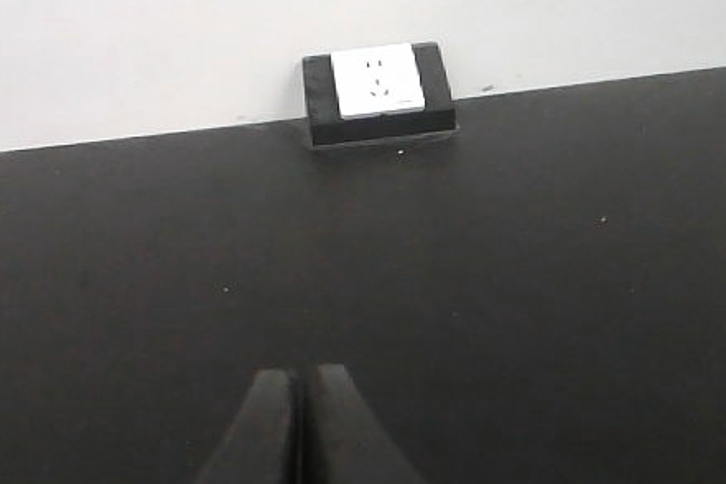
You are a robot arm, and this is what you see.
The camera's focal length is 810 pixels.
**Question:** I'm about to grab the wall socket near [377, 78]. How wide is it?
**Answer:** 3.4 in

